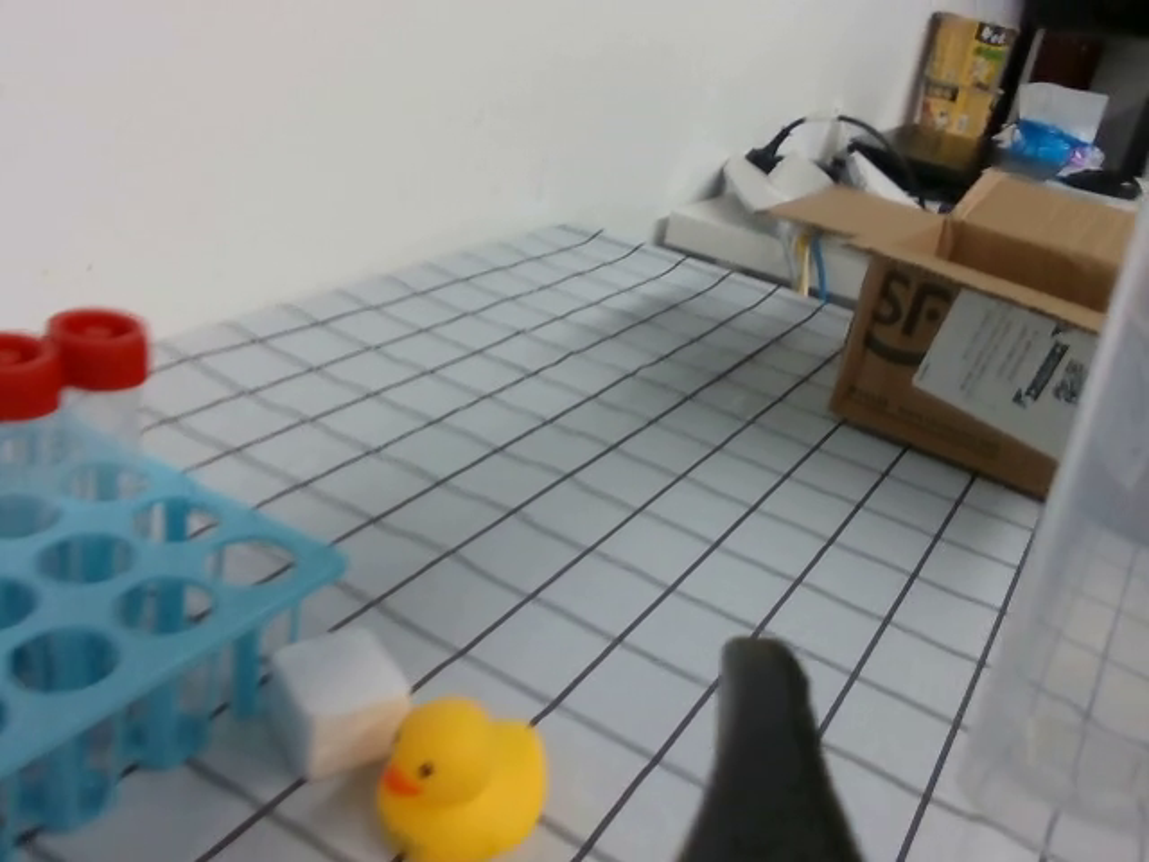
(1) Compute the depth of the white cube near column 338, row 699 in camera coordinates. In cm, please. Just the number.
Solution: 31.6
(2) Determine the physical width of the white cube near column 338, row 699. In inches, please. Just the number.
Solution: 1.8
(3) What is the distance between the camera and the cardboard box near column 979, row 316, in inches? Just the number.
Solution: 22.8
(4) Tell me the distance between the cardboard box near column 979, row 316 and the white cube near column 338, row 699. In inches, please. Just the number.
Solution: 16.1
